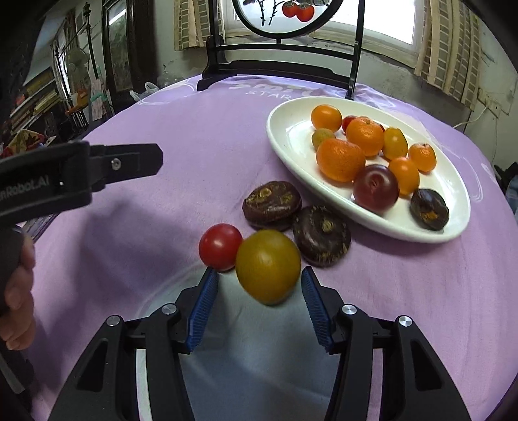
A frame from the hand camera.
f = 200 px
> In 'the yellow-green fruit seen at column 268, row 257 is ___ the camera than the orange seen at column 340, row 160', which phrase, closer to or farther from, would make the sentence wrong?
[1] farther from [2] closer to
[1] farther from
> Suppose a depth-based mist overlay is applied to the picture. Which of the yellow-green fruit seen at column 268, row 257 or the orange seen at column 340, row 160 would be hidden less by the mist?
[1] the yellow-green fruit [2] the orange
[1] the yellow-green fruit
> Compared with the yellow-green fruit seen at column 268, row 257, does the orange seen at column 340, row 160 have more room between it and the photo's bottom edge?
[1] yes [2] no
[1] yes
